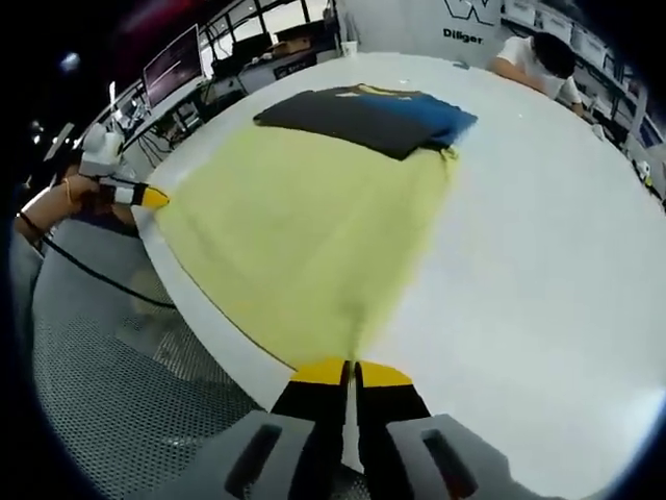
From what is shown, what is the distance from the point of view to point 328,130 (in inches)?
10.13

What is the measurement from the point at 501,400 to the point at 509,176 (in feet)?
0.71

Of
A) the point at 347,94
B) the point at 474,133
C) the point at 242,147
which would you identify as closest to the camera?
the point at 474,133

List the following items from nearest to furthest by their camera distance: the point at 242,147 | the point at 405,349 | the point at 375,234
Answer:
the point at 405,349, the point at 375,234, the point at 242,147

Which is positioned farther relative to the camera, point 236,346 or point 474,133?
point 474,133

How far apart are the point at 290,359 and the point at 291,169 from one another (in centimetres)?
19.4

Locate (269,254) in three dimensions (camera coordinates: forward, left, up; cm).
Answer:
(17.2, 6.3, 0.5)

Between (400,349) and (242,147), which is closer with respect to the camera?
(400,349)

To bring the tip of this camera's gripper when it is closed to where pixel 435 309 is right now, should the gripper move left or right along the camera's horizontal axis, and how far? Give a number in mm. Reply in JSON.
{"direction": "right", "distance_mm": 46}

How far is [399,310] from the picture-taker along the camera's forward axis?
13.4 cm

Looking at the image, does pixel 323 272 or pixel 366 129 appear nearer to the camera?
pixel 323 272

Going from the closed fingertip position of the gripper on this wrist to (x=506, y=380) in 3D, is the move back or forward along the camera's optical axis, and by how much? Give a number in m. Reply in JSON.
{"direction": "back", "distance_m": 0.031}

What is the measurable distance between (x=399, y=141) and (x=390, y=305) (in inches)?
7.43

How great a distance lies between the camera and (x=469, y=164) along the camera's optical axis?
7.63 inches

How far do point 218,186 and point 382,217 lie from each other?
21.8 centimetres

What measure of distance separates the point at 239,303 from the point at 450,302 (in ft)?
0.50

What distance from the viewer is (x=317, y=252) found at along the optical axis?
16.5 cm

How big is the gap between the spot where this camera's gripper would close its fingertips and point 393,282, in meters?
0.05

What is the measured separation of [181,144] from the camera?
42.2 cm

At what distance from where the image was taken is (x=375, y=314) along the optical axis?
0.14 meters

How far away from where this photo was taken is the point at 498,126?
0.24 meters

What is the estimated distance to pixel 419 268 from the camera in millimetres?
146

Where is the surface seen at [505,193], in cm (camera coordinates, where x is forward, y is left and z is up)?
(16.9, -15.8, 6.7)

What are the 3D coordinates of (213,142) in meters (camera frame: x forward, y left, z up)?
(0.341, 0.268, 0.242)

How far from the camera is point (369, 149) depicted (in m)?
0.22

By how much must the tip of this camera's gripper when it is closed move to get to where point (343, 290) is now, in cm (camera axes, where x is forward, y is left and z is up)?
(1.9, 1.2, 3.6)

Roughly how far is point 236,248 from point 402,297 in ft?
0.48
